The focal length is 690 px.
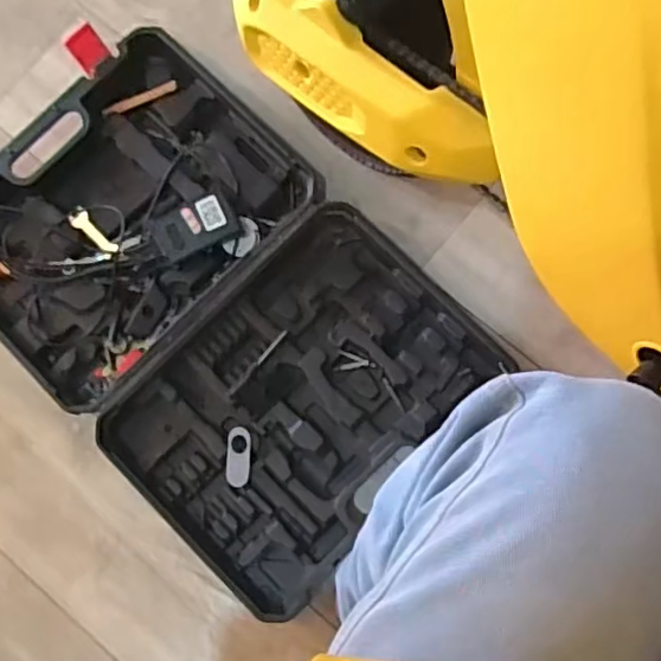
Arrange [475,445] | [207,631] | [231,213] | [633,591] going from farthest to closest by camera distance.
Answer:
[231,213], [207,631], [475,445], [633,591]

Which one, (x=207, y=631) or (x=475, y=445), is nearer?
(x=475, y=445)

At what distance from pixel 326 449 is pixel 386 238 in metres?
0.262

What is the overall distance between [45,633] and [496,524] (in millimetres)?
694

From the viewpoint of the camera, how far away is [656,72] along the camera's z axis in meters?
0.408

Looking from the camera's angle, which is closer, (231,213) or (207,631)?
(207,631)

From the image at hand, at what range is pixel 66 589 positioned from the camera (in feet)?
2.594

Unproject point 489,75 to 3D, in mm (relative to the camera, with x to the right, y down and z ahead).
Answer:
(116, -180, 528)

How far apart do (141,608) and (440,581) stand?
0.597 meters

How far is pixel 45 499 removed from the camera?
82.0cm

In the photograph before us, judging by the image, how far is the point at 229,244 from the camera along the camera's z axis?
870mm

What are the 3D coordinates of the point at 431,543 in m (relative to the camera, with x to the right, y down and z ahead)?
(0.049, 0.103, 0.322)

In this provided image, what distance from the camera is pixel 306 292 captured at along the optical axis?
0.863 metres

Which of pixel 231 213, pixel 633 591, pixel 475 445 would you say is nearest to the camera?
pixel 633 591

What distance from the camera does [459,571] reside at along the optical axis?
0.296m

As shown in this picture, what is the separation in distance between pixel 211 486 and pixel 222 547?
73mm

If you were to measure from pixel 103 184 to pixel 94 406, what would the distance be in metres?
0.289

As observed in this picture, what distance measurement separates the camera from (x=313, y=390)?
0.822 metres

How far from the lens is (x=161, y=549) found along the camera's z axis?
805mm

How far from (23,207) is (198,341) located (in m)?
0.286

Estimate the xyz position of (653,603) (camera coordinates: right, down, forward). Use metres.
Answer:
(0.137, 0.116, 0.276)

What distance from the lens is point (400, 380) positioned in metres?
0.818

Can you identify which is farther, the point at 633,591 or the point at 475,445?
the point at 475,445
